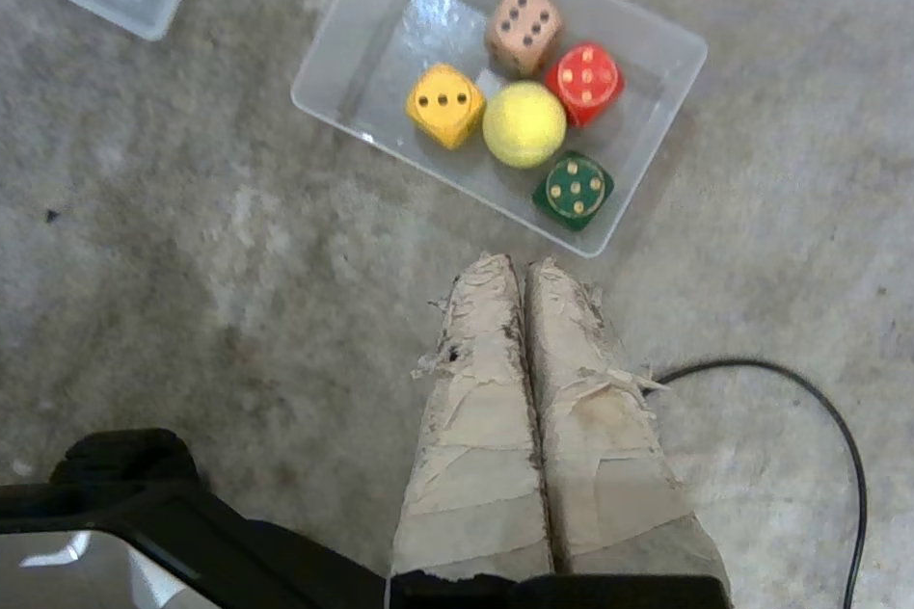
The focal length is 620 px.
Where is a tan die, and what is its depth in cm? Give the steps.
Position in the image: (524, 31)
Endpoints: (495, 11), (551, 49)
Span in pixels = sqrt((551 - 495)^2 + (49 - 11)^2) = 68 px
True span: about 5.3 cm
Distance = focal length * true span / span in pixels = 620 * 5.3 / 68 = 48.3 cm
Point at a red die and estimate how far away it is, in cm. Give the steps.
Position in the image: (585, 83)
Endpoints: (559, 59), (607, 107)
Span in pixels = sqrt((607 - 559)^2 + (107 - 59)^2) = 68 px
True span: about 5.2 cm
Distance = focal length * true span / span in pixels = 620 * 5.2 / 68 = 47.4 cm
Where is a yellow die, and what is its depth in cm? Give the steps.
Position in the image: (444, 106)
Endpoints: (416, 83), (474, 126)
Span in pixels = sqrt((474 - 416)^2 + (126 - 83)^2) = 72 px
True span: about 5.5 cm
Distance = focal length * true span / span in pixels = 620 * 5.5 / 72 = 47.4 cm
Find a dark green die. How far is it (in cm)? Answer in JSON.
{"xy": [575, 191], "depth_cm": 47.4}
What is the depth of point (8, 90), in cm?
55.6
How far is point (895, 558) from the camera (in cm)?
53.8
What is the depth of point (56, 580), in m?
0.318
